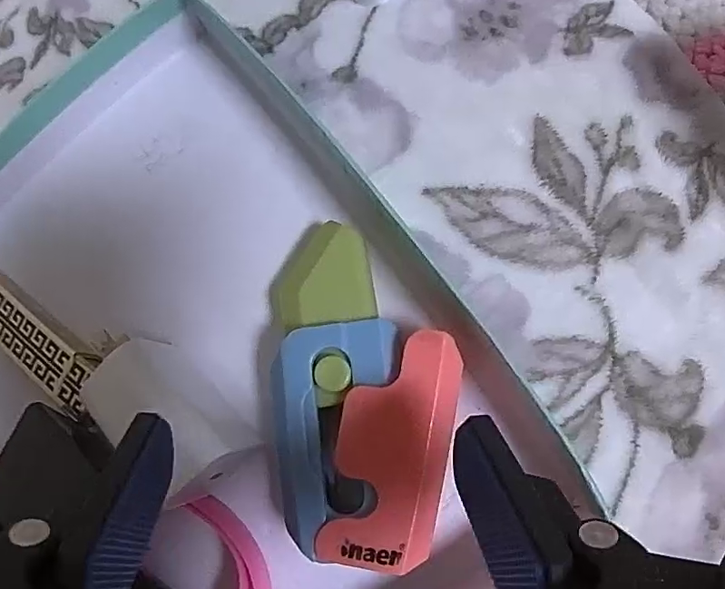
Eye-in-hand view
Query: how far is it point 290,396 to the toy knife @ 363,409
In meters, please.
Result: 0.022 m.
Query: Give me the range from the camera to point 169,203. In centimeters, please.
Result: 19.6 cm.
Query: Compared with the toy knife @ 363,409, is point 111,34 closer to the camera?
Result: Nope.
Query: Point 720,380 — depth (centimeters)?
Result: 15.8 cm.
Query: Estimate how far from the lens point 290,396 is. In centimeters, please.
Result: 15.8 cm.
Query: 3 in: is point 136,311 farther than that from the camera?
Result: Yep.
